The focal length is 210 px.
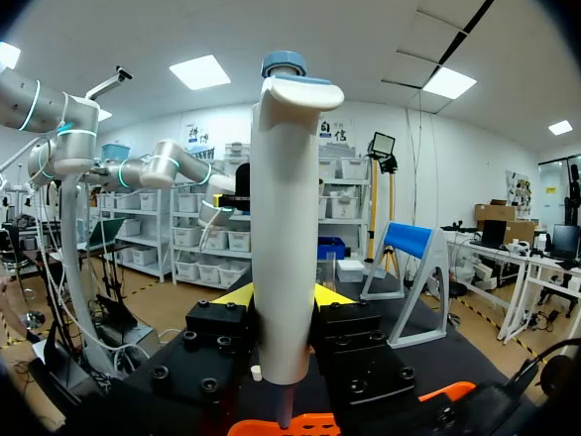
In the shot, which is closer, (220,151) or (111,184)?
(111,184)

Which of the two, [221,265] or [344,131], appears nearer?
[221,265]

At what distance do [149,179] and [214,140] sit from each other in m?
2.458

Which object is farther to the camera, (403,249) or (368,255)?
(368,255)

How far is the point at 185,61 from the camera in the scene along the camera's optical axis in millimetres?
1586

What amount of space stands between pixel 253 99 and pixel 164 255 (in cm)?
264.3

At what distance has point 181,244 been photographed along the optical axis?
2.330 meters

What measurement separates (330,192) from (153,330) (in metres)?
1.971

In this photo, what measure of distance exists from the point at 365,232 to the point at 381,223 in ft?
0.897

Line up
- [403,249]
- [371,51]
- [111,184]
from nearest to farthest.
1. [403,249]
2. [111,184]
3. [371,51]

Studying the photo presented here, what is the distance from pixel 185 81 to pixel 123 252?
2701 millimetres

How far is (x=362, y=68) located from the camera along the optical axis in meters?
1.800

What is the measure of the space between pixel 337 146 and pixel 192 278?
252.4 cm

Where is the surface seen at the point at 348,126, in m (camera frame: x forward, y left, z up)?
(2.609, -0.807, 1.253)

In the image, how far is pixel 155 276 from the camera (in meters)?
2.480

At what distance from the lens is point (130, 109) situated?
237.9 centimetres

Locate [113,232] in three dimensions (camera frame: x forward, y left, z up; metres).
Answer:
(1.144, 1.315, -0.125)

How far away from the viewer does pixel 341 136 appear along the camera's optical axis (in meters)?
2.624

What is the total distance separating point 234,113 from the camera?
2760 millimetres

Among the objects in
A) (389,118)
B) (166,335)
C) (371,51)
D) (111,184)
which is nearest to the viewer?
(111,184)

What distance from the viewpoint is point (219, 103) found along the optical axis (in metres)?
2.737

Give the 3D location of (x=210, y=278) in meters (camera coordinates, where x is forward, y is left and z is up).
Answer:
(2.287, 0.941, -0.731)

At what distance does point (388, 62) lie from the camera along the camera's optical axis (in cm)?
158.9
